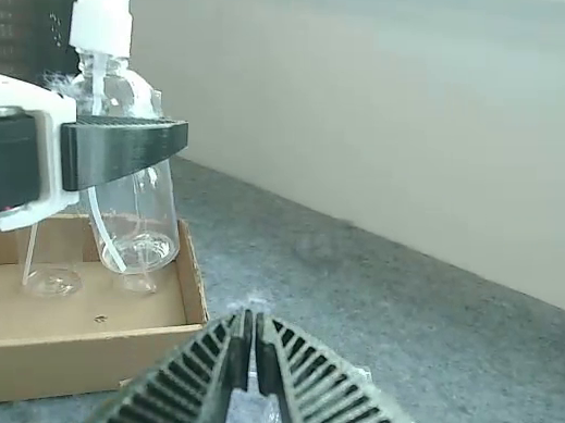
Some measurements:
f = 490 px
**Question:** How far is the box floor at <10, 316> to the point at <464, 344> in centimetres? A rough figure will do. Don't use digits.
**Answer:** Thirty-two centimetres.

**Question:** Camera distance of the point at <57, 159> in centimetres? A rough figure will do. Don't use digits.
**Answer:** Seventeen centimetres.

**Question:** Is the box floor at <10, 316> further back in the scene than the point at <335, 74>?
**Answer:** No.

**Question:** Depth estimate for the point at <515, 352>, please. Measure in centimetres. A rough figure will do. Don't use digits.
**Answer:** Thirty-six centimetres.

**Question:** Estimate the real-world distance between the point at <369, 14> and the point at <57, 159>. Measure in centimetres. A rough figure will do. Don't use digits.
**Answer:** Thirty-six centimetres.

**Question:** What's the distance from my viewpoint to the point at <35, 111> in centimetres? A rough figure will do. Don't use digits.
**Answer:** Sixteen centimetres.

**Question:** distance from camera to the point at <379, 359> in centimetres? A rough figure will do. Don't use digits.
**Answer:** Thirty-three centimetres.

